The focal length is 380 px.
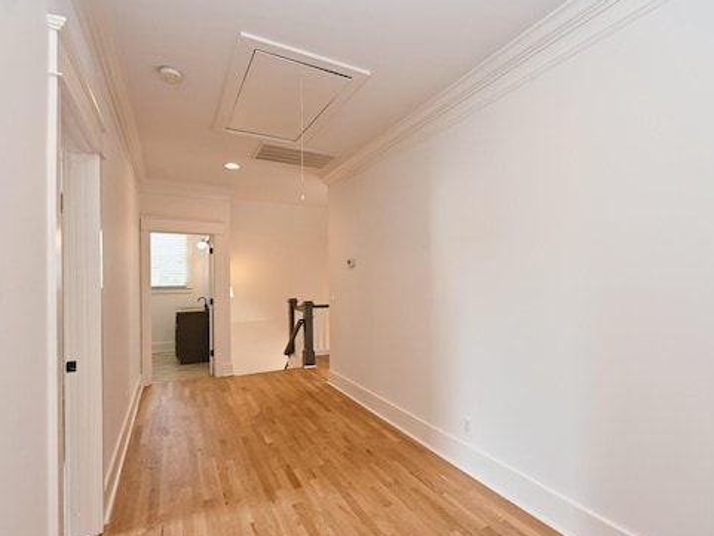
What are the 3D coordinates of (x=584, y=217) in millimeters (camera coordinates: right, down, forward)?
(1149, -254, 1814)

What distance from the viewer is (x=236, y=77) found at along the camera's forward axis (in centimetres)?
262

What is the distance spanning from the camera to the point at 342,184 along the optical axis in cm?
461

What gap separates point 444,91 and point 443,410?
235 centimetres

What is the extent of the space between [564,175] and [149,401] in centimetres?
476

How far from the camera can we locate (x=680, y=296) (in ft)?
4.66

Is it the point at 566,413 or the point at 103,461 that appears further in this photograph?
the point at 103,461

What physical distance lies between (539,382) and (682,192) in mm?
1174

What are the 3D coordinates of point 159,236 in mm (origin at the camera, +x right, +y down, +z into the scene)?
(-3892, -613, 8245)

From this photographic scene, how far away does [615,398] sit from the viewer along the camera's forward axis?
1.66m

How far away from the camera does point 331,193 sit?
16.1ft

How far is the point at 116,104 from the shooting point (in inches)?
114

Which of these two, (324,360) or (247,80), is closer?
(247,80)

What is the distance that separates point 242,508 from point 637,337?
92.0 inches

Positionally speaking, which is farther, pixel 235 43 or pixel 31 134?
pixel 235 43

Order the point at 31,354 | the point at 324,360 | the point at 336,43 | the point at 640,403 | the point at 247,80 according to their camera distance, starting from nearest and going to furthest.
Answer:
the point at 31,354
the point at 640,403
the point at 336,43
the point at 247,80
the point at 324,360

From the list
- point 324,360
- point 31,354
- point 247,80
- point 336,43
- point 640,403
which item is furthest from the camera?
point 324,360

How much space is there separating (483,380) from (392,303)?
1.27 meters

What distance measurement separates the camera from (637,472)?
1.55 metres

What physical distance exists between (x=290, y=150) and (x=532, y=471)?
3500 millimetres

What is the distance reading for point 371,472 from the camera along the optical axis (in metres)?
2.65

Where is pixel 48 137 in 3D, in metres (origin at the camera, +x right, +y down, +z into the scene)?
(-1.03, -0.44, 1.44)

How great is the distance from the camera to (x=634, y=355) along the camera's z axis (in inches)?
62.1
